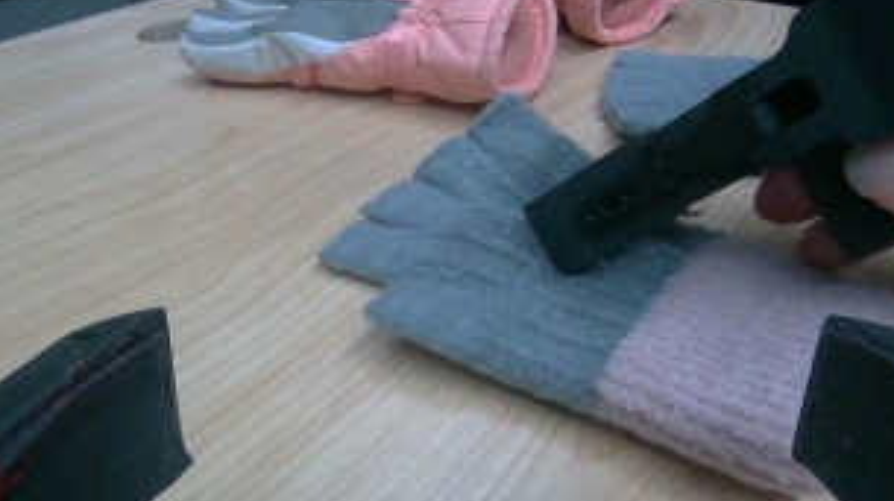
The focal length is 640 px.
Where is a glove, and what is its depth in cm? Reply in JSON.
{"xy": [420, 27], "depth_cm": 28.7}
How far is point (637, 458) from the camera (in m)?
0.15
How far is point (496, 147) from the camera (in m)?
0.23
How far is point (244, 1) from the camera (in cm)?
35.4
